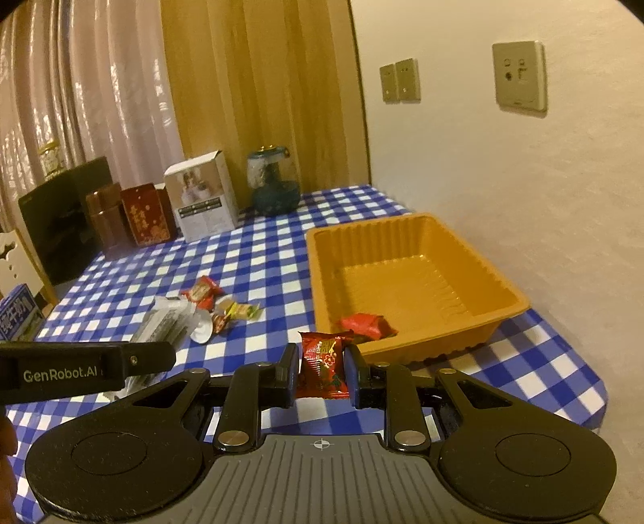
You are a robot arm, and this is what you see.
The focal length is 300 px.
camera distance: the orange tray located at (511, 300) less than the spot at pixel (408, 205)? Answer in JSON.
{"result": true}
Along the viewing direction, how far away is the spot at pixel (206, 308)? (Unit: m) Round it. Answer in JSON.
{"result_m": 0.42}
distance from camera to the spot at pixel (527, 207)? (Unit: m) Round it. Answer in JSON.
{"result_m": 0.30}
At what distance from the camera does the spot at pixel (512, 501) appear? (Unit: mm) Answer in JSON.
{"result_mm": 34}
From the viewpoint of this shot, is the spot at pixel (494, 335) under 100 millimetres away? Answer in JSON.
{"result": false}
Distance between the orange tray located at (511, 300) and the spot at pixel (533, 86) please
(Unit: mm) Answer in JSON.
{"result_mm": 244}
